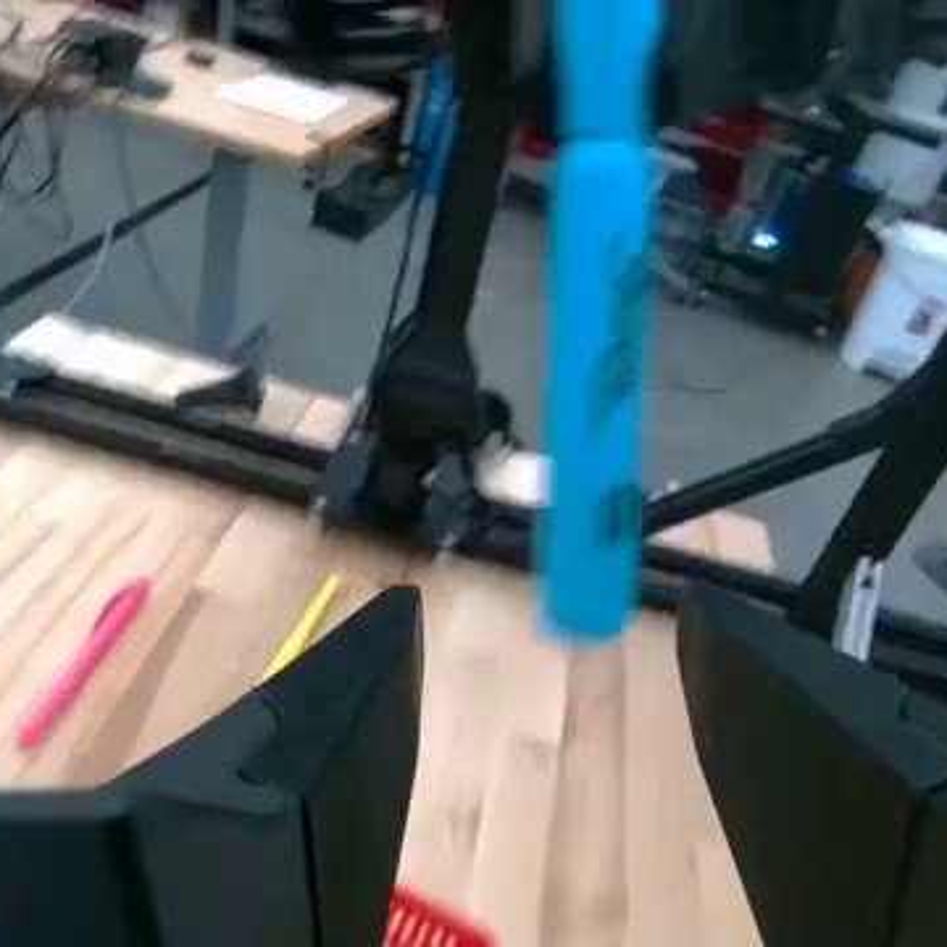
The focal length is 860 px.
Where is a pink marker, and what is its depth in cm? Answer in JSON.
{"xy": [85, 656], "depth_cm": 52.9}
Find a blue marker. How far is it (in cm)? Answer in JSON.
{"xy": [593, 314], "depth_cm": 14.6}
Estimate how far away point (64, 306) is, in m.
2.534
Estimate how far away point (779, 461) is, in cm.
62.5
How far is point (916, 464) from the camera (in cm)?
61.2
